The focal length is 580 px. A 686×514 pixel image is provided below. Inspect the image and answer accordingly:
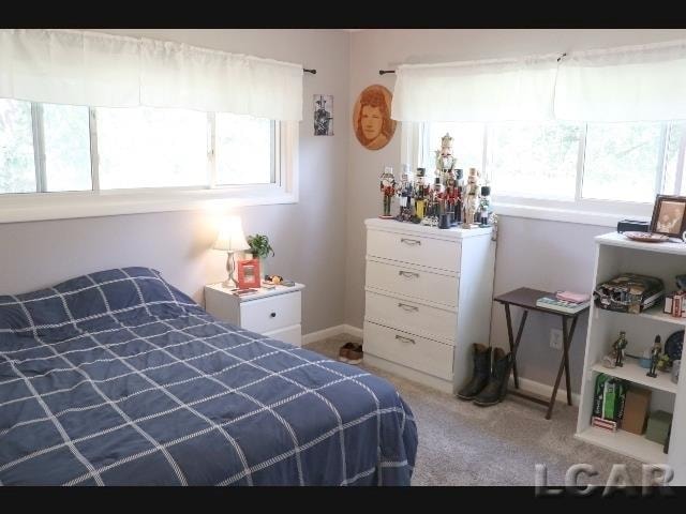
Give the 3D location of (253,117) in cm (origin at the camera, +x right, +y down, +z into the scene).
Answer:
(-56, -88, 365)

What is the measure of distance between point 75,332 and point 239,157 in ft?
5.17

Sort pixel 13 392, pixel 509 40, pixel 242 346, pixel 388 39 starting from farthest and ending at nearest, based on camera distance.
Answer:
pixel 388 39, pixel 509 40, pixel 242 346, pixel 13 392

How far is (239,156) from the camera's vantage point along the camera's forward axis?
3811mm

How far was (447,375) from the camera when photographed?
343cm

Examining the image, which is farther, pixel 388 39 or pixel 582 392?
pixel 388 39

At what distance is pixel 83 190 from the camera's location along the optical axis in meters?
3.12

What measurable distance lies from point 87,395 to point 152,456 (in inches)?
21.3

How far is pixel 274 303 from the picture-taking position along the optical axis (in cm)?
351

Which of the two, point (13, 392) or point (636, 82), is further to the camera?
point (636, 82)

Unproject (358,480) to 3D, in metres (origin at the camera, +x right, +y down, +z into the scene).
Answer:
(0.05, 0.79, 2.06)

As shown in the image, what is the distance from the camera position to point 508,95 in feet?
10.9

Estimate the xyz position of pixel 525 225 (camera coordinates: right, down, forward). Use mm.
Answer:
(1072, -185, 3422)

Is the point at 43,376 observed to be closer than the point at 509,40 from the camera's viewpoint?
Yes

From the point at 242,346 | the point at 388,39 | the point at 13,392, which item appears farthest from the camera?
the point at 388,39

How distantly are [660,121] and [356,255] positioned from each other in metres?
2.23

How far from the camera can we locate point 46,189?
299 centimetres

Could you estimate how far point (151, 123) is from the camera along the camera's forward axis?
3.35 m

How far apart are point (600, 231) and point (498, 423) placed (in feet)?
3.80

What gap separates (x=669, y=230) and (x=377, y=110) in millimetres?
2055

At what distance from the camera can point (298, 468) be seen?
187 cm

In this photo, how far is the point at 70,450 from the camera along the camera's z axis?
1.69 metres

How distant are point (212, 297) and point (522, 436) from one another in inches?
75.5
